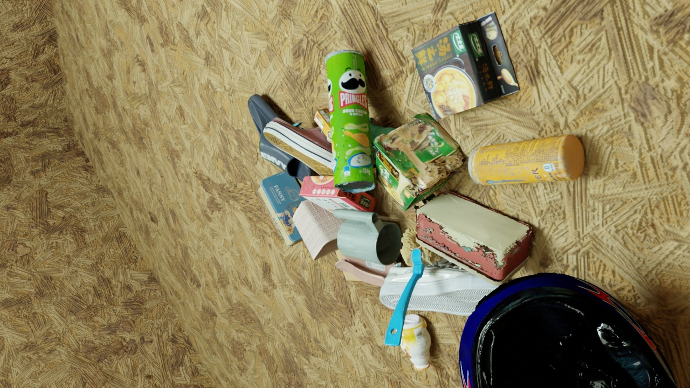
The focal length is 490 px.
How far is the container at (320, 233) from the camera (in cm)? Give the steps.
Edge pixels: (306, 200), (333, 251)
Actual span across the line of sight ~ 12.6 cm
Span in the image = sqrt((333 - 306)**2 + (251 - 200)**2) = 58 px
Distance = focal length * actual span / span in the image = 490 * 12.6 / 58 = 106.4 cm
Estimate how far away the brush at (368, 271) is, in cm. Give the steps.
Edge pixels: (335, 265), (388, 274)
Actual span across the line of sight ~ 11.0 cm
Span in the image = sqrt((388 - 335)**2 + (274 - 265)**2) = 54 px
Distance = focal length * actual span / span in the image = 490 * 11.0 / 54 = 99.8 cm
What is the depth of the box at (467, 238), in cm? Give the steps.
Edge pixels: (416, 210), (526, 261)
Actual span across the line of sight ~ 18.7 cm
Span in the image = sqrt((526 - 416)**2 + (261 - 210)**2) = 121 px
Distance = focal length * actual span / span in the image = 490 * 18.7 / 121 = 75.7 cm
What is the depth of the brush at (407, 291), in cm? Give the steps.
Edge pixels: (420, 248), (388, 345)
Actual span across the line of sight ~ 16.8 cm
Span in the image = sqrt((420 - 388)**2 + (345 - 248)**2) = 102 px
Distance = focal length * actual span / span in the image = 490 * 16.8 / 102 = 80.7 cm
